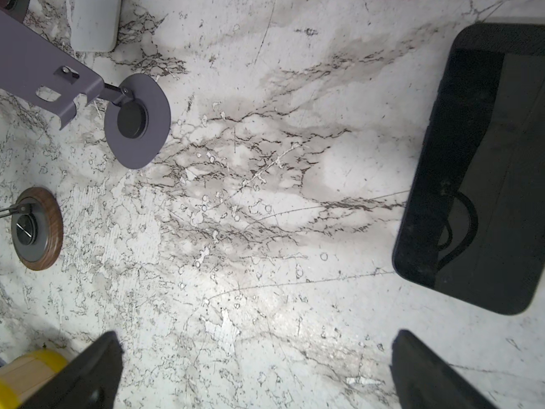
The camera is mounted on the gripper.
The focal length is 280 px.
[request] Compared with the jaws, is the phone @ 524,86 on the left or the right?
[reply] Right.
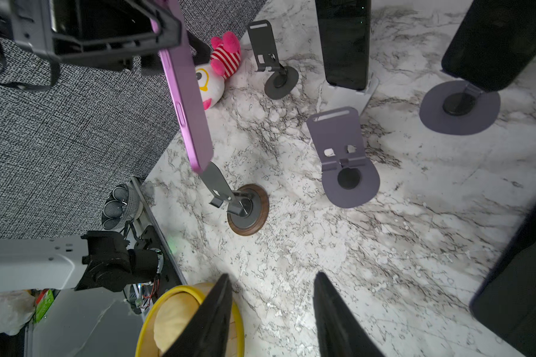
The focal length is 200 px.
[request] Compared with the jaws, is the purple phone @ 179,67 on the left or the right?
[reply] Left.
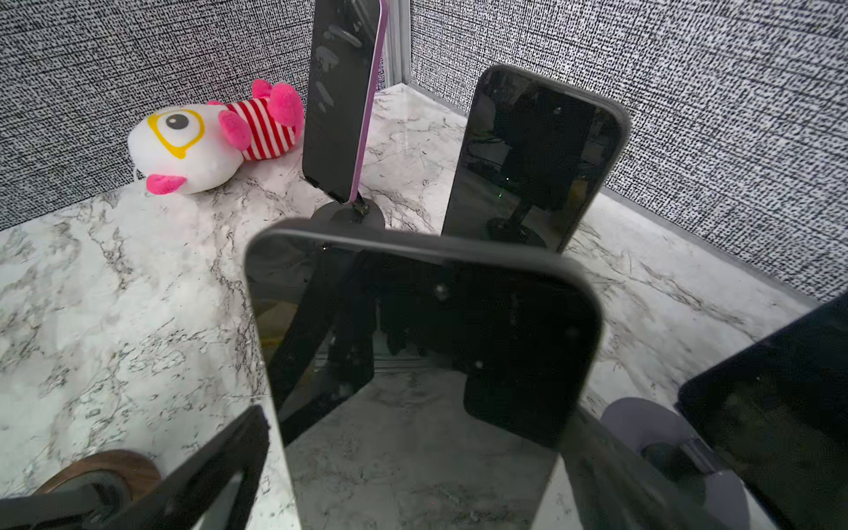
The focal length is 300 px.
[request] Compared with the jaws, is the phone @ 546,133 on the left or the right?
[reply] Right.
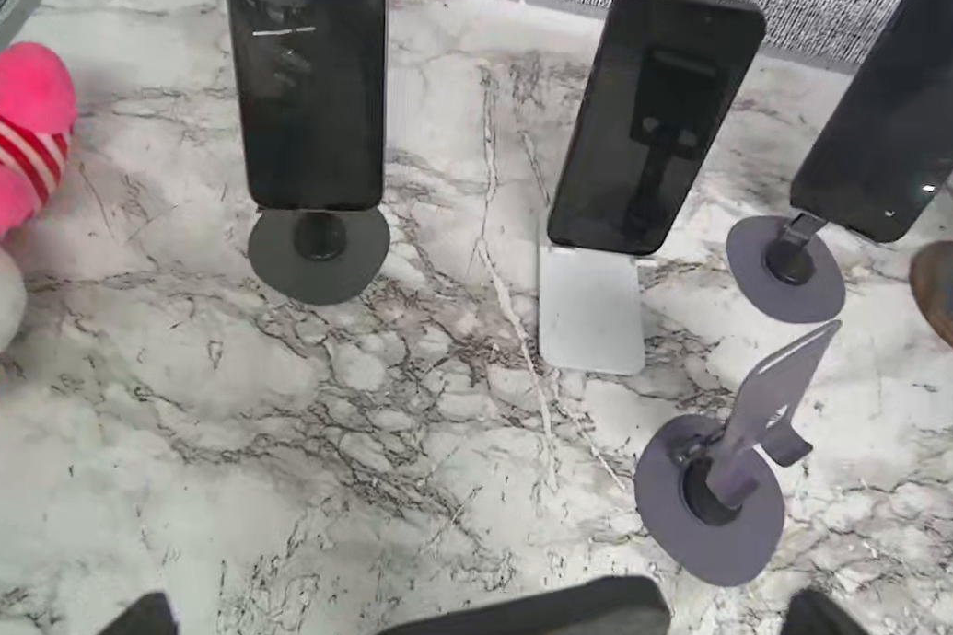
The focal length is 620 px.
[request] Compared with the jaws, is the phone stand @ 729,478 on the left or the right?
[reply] Right.
